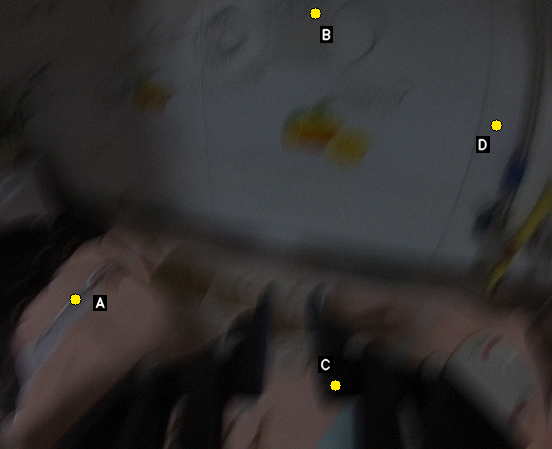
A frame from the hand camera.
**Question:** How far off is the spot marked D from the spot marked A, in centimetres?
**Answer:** 71.2 cm

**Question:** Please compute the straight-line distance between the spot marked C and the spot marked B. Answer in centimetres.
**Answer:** 29.9 cm

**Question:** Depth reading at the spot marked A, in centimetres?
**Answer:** 37.1 cm

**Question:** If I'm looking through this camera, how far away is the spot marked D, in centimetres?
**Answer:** 19.6 cm

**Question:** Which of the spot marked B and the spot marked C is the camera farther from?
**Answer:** the spot marked B

